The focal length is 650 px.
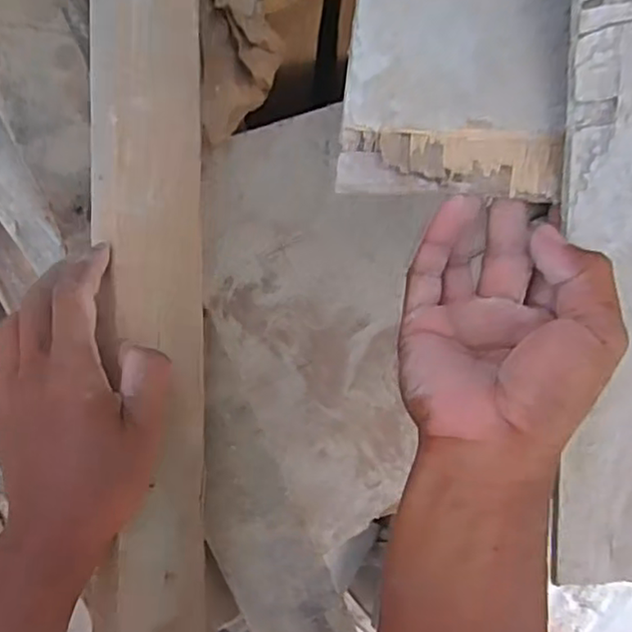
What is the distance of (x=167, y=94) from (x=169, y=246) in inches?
3.25

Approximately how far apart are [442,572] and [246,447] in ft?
0.48

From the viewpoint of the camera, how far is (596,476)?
344 millimetres

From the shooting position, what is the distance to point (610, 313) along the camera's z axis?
0.30m

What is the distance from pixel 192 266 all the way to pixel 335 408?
202mm

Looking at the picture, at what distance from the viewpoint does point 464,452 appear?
28.2 cm

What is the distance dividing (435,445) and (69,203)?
250mm

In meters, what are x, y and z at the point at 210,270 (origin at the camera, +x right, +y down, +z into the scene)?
(-0.087, -0.030, 0.503)

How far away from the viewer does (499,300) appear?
1.106 ft

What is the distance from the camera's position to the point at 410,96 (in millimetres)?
341

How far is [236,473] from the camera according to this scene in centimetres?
37.9

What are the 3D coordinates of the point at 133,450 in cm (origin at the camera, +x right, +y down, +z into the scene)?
(-8.4, 6.2, 27.6)

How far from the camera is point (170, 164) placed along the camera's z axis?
1.184 feet

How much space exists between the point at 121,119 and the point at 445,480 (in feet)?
0.79

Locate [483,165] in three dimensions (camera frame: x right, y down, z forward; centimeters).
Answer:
(7.0, -6.4, 33.9)

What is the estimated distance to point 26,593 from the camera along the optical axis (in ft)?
0.80

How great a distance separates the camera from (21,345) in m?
0.29
